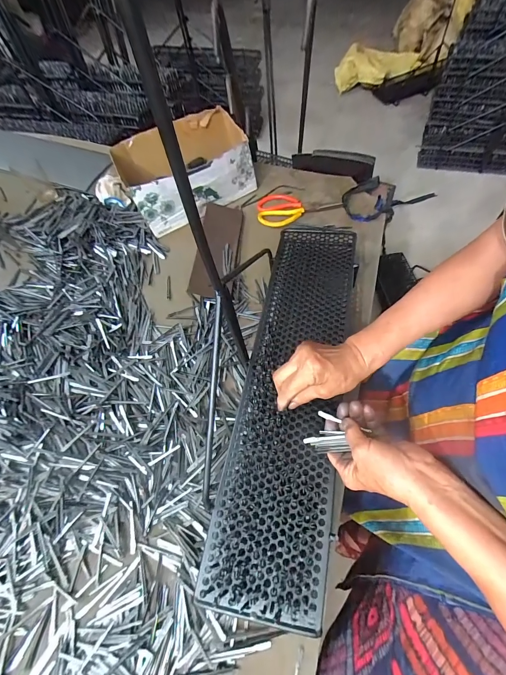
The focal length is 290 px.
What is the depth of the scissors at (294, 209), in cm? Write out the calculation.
Edge pixels: (256, 206), (343, 206)
Actual size parallel to the image plane ≈ 20.6 cm
Apparent size = 343 - 256 = 87 px
Depth = focal length * actual size / apparent size = 290 * 20.6 / 87 = 68.7 cm
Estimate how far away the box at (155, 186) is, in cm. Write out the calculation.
Edge pixels: (128, 194), (247, 137)
Actual size parallel to the image plane ≈ 31.3 cm
Apparent size = sqrt((247 - 128)^2 + (194 - 137)^2) = 132 px
Depth = focal length * actual size / apparent size = 290 * 31.3 / 132 = 68.8 cm
